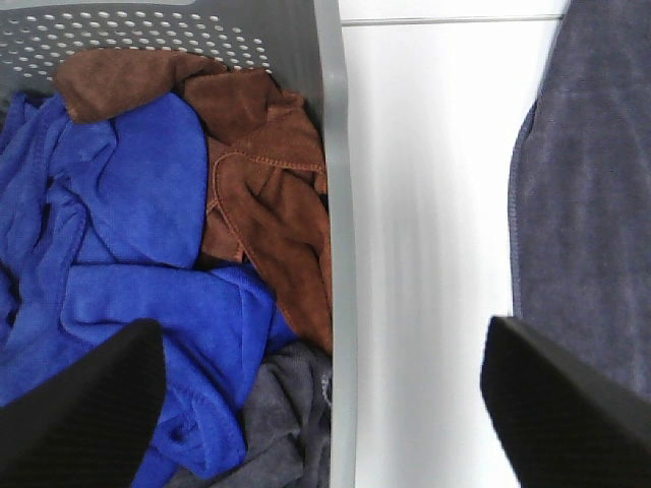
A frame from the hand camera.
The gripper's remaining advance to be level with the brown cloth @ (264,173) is 19.9cm.
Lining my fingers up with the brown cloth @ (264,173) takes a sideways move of 3.3cm left.
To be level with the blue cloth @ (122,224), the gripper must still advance 17.8cm.
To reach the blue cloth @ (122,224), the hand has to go left.
